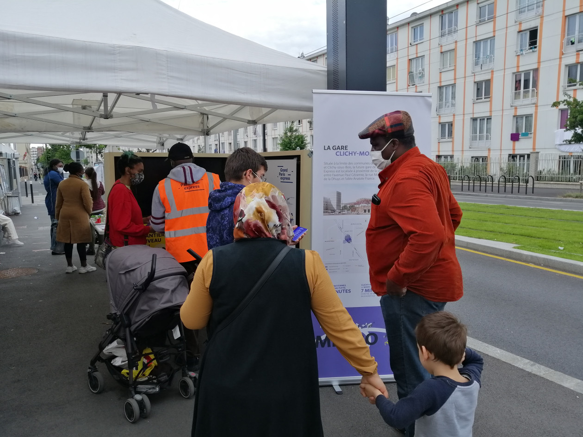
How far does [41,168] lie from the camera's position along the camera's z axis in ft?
199

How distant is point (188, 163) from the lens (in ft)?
13.6

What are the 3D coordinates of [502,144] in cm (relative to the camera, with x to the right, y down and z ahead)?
(1721, -607, 3522)

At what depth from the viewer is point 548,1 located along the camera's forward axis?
31.2 metres

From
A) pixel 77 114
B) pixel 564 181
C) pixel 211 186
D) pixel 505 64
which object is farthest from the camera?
pixel 505 64

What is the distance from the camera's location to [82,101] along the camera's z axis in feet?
20.9

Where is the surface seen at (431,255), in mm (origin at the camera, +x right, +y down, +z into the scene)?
(732, 196, 2260)

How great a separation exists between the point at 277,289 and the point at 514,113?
37.9 metres

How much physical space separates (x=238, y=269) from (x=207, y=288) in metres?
0.16

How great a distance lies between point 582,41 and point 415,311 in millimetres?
35947

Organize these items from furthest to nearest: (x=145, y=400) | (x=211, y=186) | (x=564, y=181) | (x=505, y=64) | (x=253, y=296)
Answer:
1. (x=505, y=64)
2. (x=564, y=181)
3. (x=211, y=186)
4. (x=145, y=400)
5. (x=253, y=296)

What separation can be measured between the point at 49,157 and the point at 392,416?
55.3 metres

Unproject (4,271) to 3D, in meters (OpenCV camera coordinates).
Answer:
(-5.33, 0.99, 8.02)

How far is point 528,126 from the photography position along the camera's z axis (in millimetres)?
33719

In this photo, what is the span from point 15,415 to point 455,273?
348 cm

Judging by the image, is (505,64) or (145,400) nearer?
(145,400)

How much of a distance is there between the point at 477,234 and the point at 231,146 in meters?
62.0

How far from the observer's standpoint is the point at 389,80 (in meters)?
44.9

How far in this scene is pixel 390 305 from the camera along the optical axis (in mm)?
2584

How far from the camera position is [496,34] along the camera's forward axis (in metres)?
34.8

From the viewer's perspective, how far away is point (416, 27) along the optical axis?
40.9 metres

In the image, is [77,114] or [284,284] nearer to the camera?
[284,284]

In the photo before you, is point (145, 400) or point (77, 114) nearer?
point (145, 400)
